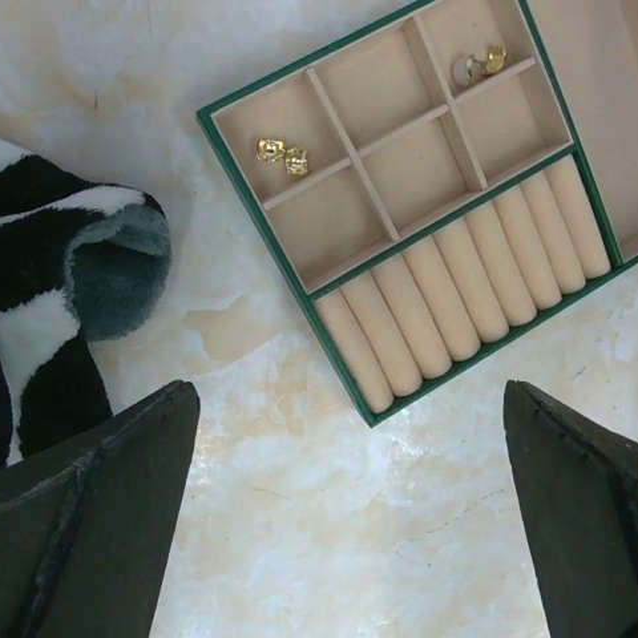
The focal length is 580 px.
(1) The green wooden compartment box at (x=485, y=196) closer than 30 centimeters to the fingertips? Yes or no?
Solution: Yes
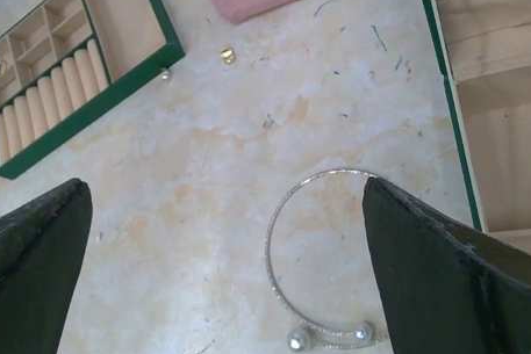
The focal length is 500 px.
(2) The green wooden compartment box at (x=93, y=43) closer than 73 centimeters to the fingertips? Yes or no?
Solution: Yes
